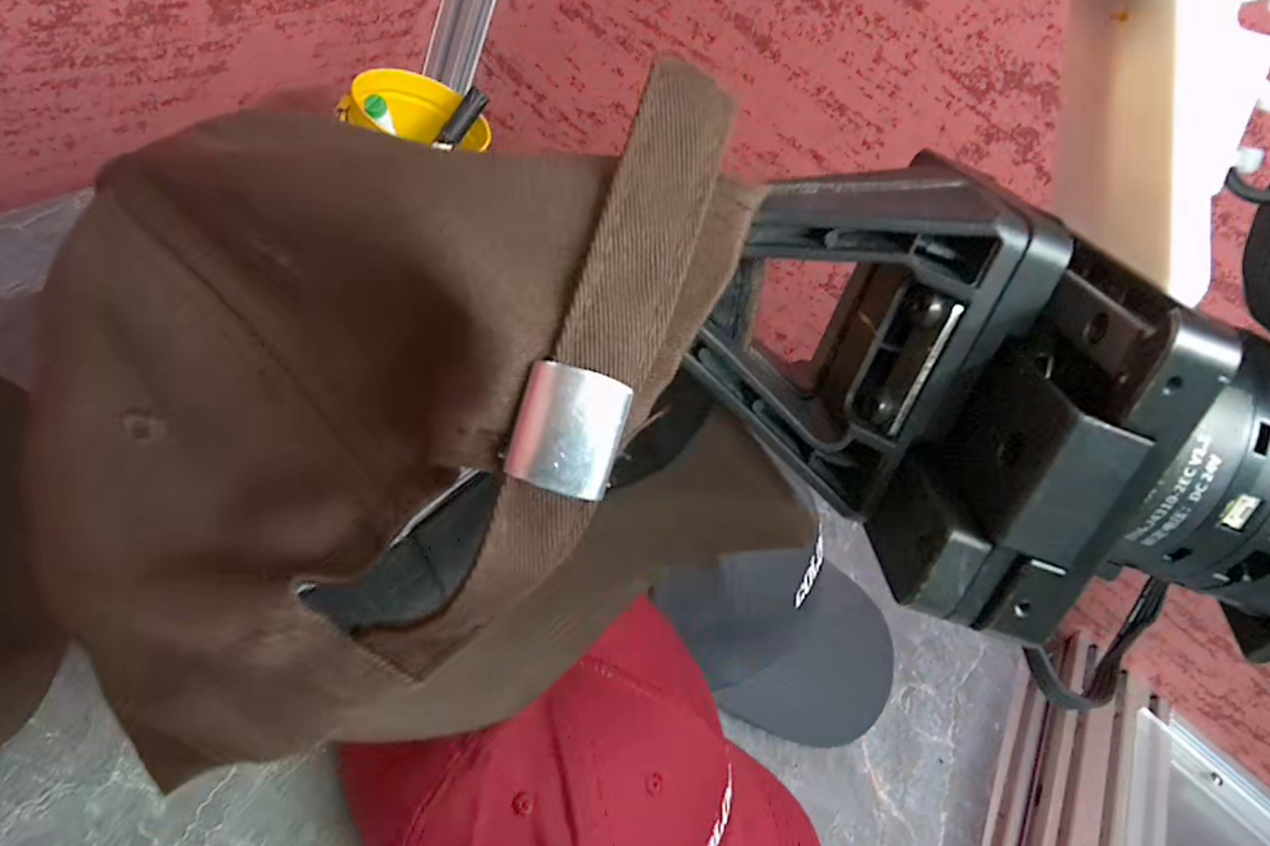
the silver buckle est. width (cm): 2
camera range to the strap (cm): 15
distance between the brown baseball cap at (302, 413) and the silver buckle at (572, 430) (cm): 6
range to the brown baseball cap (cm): 17
